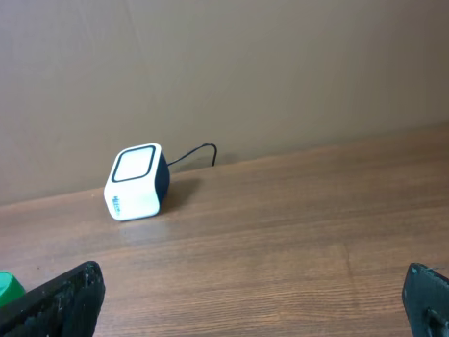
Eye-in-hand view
Operator: Suppose the white barcode scanner gets bumped leftward in the photo. Does that move it toward the centre?
A) yes
B) no
Robot: B)
Operator: Would cropping away the right half of the photo leave the white barcode scanner in it?
A) no
B) yes
Robot: B)
